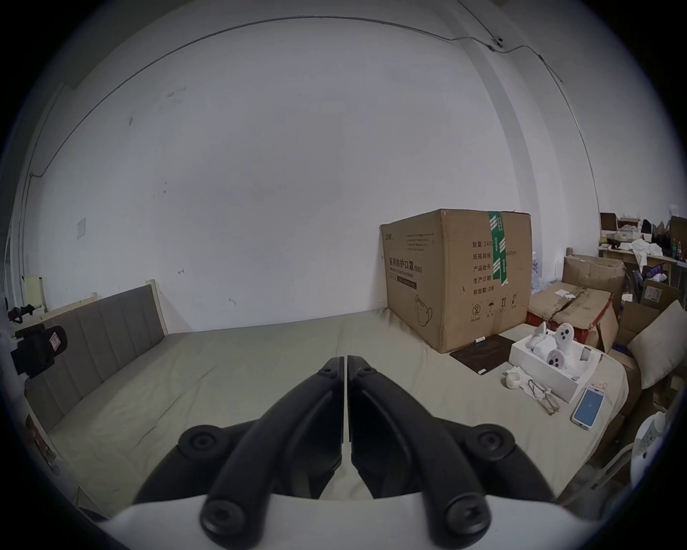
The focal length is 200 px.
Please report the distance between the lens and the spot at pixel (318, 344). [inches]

32.7 in.

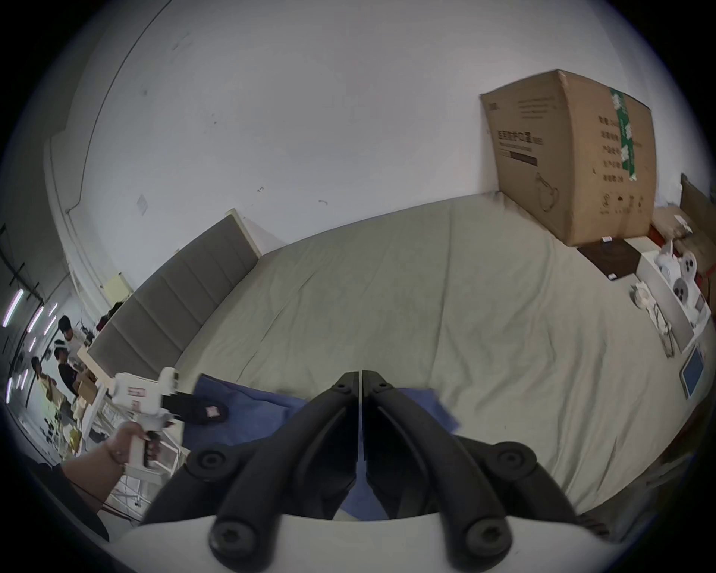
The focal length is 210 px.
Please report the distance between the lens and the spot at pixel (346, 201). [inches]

42.1 in.

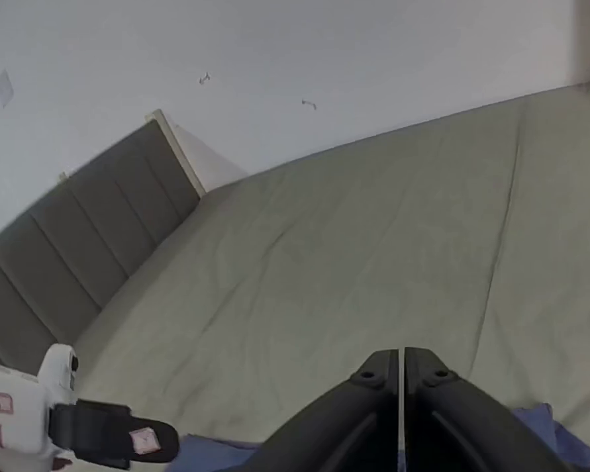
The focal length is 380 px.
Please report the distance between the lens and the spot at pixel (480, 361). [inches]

14.1 in.

